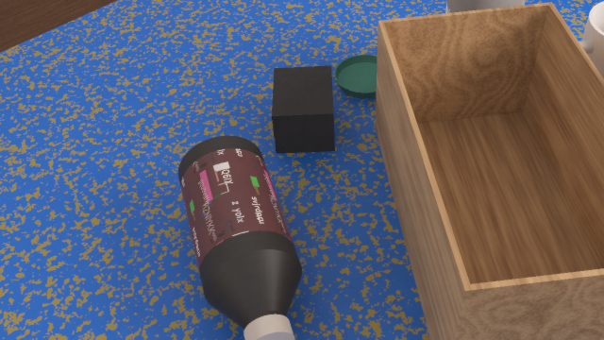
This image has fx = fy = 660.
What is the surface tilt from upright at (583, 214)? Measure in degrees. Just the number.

0

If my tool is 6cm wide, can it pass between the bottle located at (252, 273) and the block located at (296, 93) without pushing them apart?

no

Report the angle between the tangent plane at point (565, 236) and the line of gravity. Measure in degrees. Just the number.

90

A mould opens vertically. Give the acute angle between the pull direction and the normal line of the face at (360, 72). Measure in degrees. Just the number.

0

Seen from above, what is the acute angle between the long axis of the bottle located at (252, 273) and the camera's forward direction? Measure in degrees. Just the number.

13

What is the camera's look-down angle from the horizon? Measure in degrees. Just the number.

46

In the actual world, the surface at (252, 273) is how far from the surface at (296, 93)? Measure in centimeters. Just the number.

20

